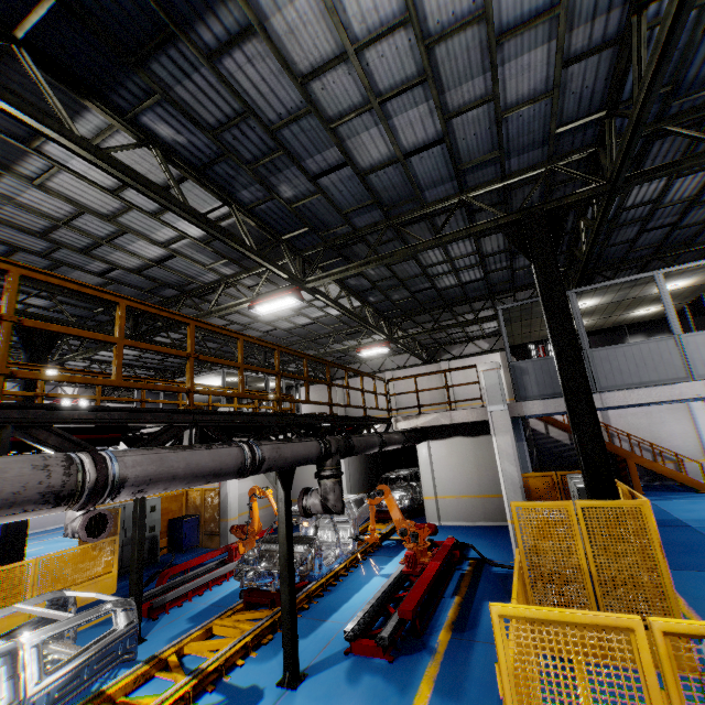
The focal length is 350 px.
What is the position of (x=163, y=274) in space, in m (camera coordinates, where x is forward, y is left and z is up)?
(11.10, 5.95, 2.45)

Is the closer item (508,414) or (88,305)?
(508,414)

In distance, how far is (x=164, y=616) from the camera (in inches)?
327

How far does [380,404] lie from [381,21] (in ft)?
70.5

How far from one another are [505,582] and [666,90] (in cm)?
1057

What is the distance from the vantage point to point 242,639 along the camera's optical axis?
649 centimetres

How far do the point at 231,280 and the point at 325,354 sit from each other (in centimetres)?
769

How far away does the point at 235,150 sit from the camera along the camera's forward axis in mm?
6777

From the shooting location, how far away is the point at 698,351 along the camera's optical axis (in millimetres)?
8773

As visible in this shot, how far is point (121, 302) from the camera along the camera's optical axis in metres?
4.22

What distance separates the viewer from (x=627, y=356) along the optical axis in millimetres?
9391

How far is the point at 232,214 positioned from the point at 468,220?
243 inches

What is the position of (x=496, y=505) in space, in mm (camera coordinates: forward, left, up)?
(13258, -5407, -5738)

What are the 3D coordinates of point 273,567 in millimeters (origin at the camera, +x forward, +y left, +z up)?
(7965, 1780, -4866)

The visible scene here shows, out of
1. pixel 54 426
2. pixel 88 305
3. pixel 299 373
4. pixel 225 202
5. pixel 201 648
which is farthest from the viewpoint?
pixel 299 373

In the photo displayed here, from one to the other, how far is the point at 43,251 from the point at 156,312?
7628 millimetres

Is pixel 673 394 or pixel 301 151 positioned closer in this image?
pixel 301 151

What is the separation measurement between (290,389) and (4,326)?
82.5ft

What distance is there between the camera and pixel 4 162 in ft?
21.5

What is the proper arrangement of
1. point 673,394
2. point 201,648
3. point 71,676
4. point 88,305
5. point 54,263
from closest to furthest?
point 71,676, point 201,648, point 673,394, point 54,263, point 88,305

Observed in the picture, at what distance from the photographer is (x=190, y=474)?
155 inches

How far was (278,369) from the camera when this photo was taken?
677 centimetres

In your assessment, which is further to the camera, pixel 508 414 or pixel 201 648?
pixel 508 414
